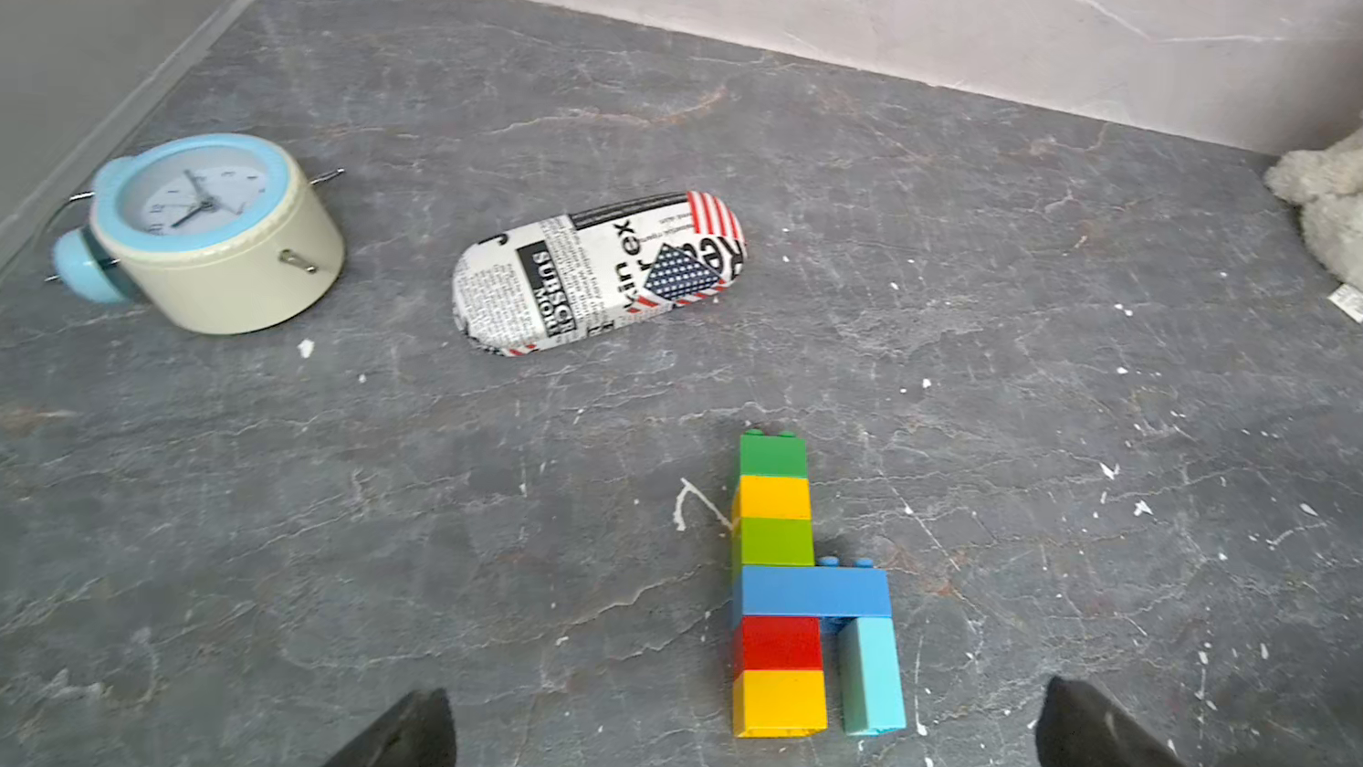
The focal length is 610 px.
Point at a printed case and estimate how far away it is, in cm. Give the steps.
Position in the image: (600, 271)
Edge pixels: (453, 311), (741, 228)
Apparent size = √((741 - 453)² + (311 - 228)²) = 300 px
True size ≈ 15.9 cm
Distance from the camera = focal length × true size / apparent size = 610 × 15.9 / 300 = 32.3 cm
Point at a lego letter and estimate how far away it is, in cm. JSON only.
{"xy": [805, 591], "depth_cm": 25.5}
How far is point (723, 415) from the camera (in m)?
0.33
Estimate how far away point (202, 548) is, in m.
0.26
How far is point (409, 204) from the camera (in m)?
0.37
